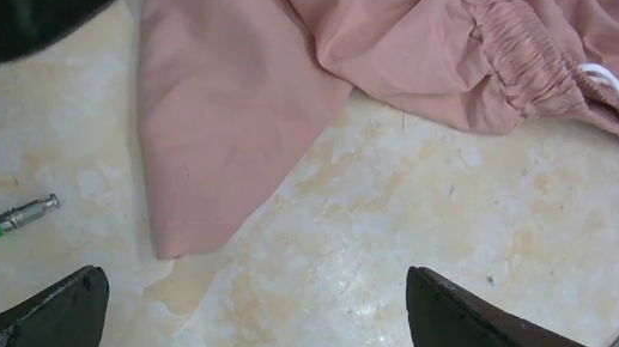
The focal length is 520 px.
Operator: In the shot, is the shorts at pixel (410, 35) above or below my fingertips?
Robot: The shorts at pixel (410, 35) appears above the fingertips in the shot.
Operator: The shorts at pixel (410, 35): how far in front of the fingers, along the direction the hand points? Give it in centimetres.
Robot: Still 21.0 cm.
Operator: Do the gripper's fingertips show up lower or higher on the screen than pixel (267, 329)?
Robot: In the photo, the gripper's fingertips appear higher than pixel (267, 329).
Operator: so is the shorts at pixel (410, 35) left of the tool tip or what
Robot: no
